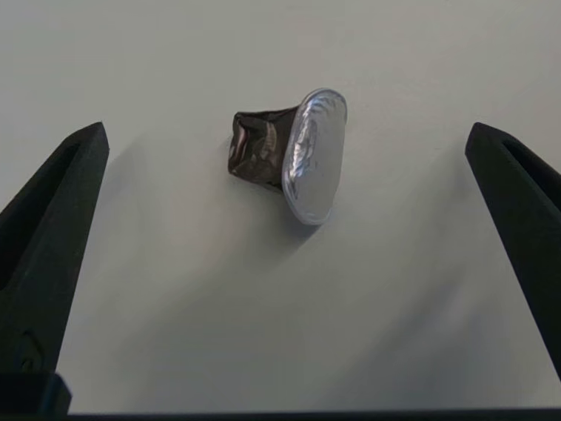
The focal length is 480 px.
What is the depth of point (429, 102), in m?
0.146
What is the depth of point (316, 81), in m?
0.150
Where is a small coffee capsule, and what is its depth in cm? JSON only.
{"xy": [288, 140], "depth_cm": 12.1}
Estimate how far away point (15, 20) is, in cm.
16.2
